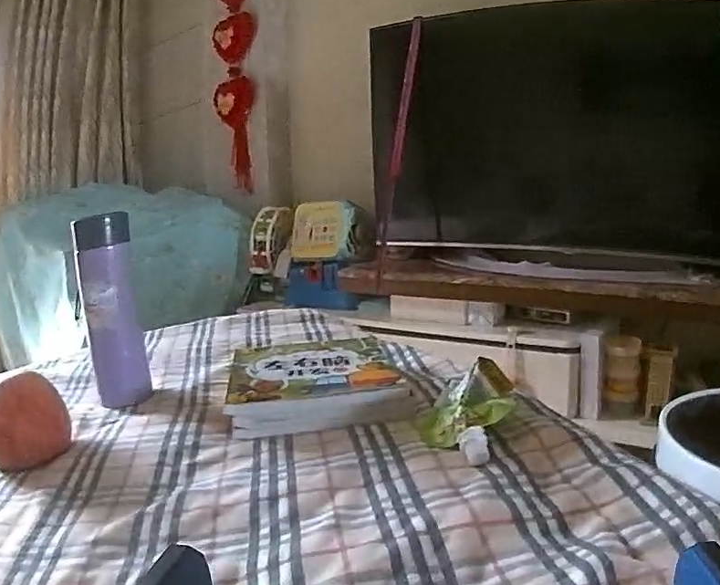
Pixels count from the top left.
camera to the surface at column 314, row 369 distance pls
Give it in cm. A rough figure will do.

Approximately 55cm.

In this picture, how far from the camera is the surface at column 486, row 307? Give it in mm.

The camera is 1449mm from the surface at column 486, row 307.

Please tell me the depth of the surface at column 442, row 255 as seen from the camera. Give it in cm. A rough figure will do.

Approximately 172cm.

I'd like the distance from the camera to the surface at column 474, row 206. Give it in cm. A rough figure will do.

Looks like 159cm.

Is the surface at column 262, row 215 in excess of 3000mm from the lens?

nope

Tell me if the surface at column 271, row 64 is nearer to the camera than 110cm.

nope

